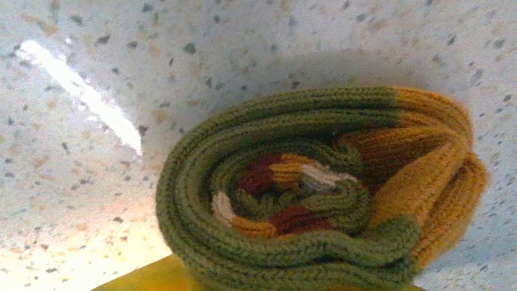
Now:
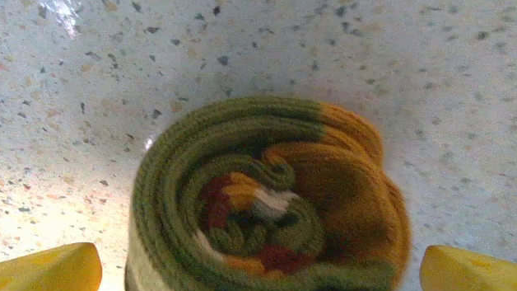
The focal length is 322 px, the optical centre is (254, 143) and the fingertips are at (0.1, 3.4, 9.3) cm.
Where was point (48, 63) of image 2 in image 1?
[12, 112]
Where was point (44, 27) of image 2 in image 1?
out of view
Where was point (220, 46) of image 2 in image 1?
[181, 33]
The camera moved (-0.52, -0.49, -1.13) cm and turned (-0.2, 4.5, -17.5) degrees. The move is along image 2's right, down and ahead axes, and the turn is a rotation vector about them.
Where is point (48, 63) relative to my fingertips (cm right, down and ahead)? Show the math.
Same point in image 1: (12, 112)
Lens distortion: small
Without the rotation = (12, 112) rotated by (0.2, -4.5, 17.5) degrees = (-7, 29)
Disparity in x = -7 - 48 = -55 px
Pixels from centre = -7 - 254 = -261 px
Depth = (focal length * move right - pixels from centre * move ahead) / disparity = (322 * (-0.52) - (-261) * (-1.13)) / (-55) = (-167.44 - 294.93) / (-55) = -462.37 / (-55) = 8.4 cm
Right of the camera = (x - centre x) * depth / focal length = (48 - 254) * 8.4 / 322 = -5.4 cm
Down from the camera = (y - centre y) * depth / focal length = (63 - 143) * 8.4 / 322 = -2.1 cm
Offset = (right, down, depth) - fingertips = (-5.4, -2.1, 8.4) - (0.1, 3.4, 9.3) = (-5.5, -5.5, -0.9) cm
Is that point where the fingertips would close? no
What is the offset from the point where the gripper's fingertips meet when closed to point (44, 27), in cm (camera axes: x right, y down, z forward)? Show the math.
Same point in image 1: out of view, so can't triangulate
Depth by eye ~ 7.8 cm
Right of the camera = (x - centre x) * depth / focal length = (44 - 254) * 7.8 / 322 = -5.1 cm
Down from the camera = (y - centre y) * depth / focal length = (27 - 143) * 7.8 / 322 = -2.8 cm
Offset = (right, down, depth) - fingertips = (-5.1, -2.8, 7.8) - (0.1, 3.4, 9.3) = (-5.2, -6.2, -1.5) cm
Is that point where the fingertips would close? no
